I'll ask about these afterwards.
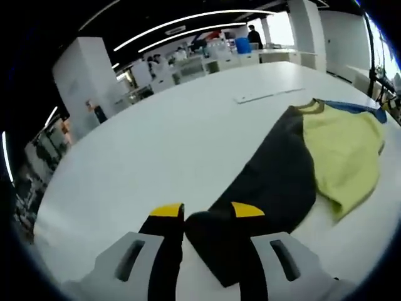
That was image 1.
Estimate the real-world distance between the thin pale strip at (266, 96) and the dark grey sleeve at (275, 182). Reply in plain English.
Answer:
About 0.324 m.
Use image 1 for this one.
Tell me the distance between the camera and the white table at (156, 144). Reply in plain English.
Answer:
It's about 0.346 m away.
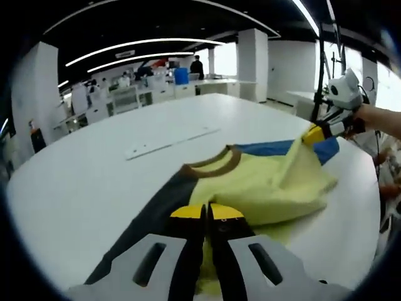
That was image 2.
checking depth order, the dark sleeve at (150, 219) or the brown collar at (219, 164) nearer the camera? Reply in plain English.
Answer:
Pretty sure it's the dark sleeve.
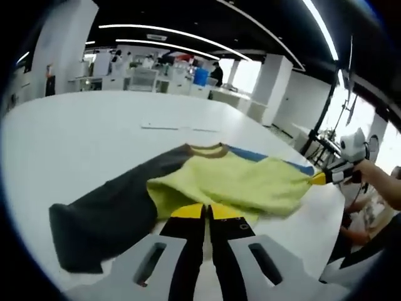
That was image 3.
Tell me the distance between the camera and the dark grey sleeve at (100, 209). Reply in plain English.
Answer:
Close to 0.136 m.
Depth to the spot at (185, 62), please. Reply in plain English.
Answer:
It's roughly 4.722 m from the lens.
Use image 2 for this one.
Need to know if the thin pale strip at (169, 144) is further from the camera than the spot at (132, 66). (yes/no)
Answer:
no
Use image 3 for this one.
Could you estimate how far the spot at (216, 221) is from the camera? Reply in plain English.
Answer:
The camera is 0.083 m from the spot at (216, 221).
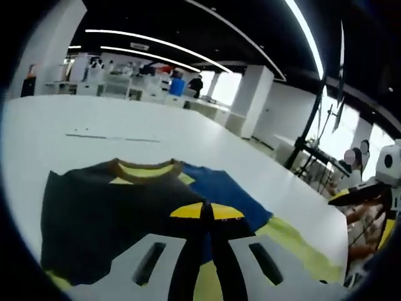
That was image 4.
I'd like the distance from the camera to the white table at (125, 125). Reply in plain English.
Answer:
The camera is 0.353 m from the white table at (125, 125).
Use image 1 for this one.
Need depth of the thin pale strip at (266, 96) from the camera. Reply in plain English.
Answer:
0.384 m or so.
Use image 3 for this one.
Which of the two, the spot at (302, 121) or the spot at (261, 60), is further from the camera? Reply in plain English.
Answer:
That's the spot at (261, 60).
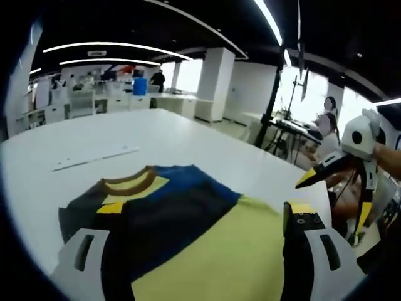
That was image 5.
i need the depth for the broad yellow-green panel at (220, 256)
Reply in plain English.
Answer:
Somewhere near 0.141 m.
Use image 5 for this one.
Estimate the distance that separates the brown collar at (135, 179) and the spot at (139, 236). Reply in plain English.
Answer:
About 0.134 m, straight-line.
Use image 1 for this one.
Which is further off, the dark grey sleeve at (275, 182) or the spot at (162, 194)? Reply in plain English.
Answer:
The farther one is the spot at (162, 194).
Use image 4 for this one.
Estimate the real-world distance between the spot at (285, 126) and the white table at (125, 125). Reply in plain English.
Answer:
It's about 4.852 m.
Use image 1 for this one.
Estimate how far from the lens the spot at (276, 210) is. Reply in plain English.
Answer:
The depth is 0.137 m.
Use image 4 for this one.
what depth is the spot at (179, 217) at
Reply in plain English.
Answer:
0.085 m from the camera.
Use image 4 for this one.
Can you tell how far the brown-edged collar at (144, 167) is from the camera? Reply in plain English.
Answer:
Around 0.219 m.
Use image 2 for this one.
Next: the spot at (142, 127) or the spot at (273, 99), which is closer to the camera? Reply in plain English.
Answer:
The spot at (142, 127) is closer to the camera.
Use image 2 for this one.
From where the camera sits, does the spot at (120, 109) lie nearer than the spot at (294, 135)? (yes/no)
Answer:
no
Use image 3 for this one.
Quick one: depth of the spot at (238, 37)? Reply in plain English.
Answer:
It's 3.235 m away.
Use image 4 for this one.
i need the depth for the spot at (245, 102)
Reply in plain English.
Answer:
Its depth is about 4.142 m.
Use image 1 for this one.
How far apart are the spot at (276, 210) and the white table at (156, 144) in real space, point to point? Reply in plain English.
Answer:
Around 0.318 m.
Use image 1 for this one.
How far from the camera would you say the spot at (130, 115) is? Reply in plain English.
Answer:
Estimated at 0.678 m.
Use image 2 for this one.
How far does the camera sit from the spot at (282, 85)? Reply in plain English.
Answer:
3.711 m, roughly.
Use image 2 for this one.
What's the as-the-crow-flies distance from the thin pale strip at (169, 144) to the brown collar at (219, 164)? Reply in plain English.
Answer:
Approximately 0.159 m.
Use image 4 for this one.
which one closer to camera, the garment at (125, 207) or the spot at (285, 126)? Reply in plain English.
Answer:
The garment at (125, 207).
